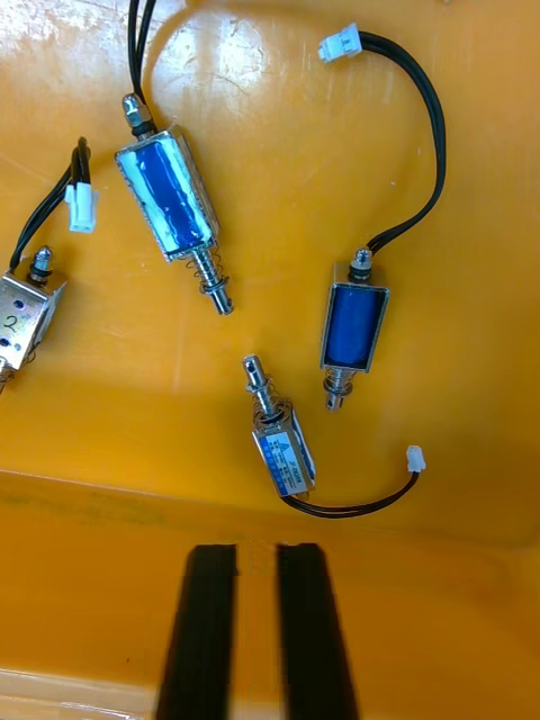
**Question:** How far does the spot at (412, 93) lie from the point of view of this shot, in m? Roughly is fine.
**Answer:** Close to 0.11 m.

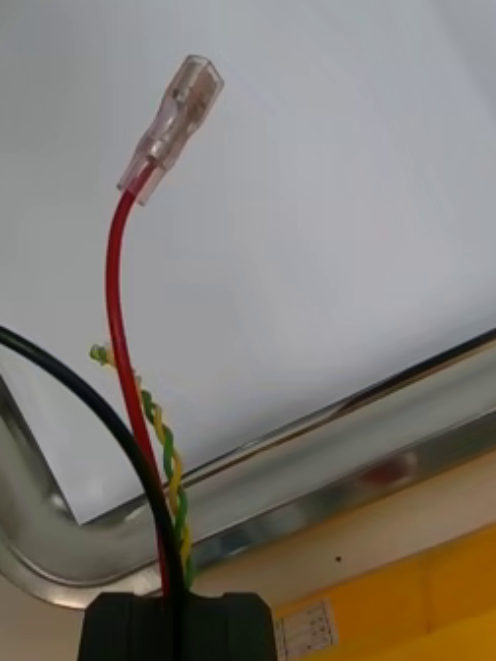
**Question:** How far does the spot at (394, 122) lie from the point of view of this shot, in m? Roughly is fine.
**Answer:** Close to 0.24 m.

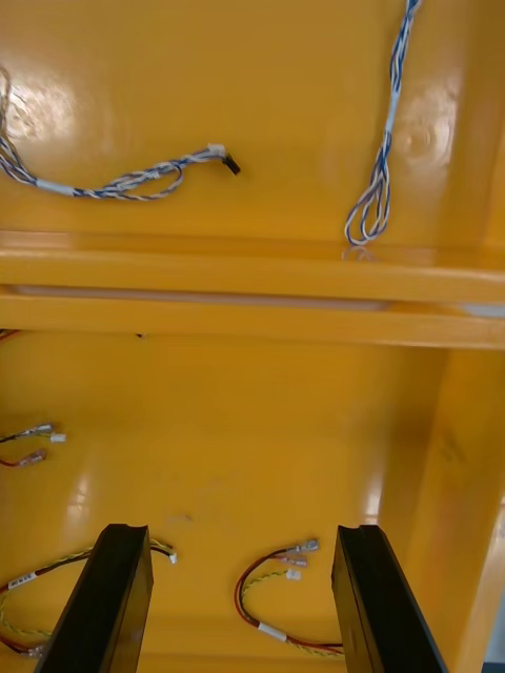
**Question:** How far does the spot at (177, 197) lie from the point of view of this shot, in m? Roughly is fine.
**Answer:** Close to 0.23 m.

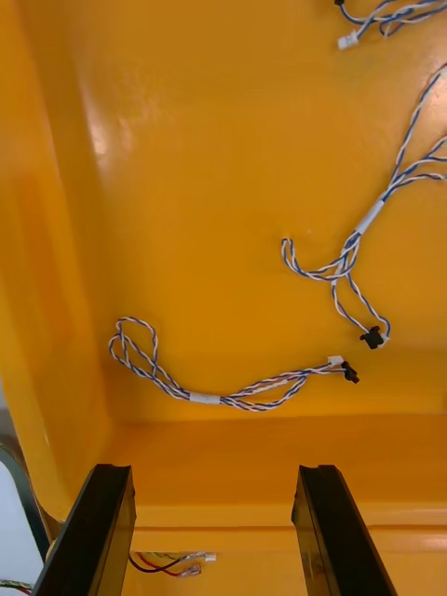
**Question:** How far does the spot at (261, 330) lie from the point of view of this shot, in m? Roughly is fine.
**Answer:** Close to 0.23 m.

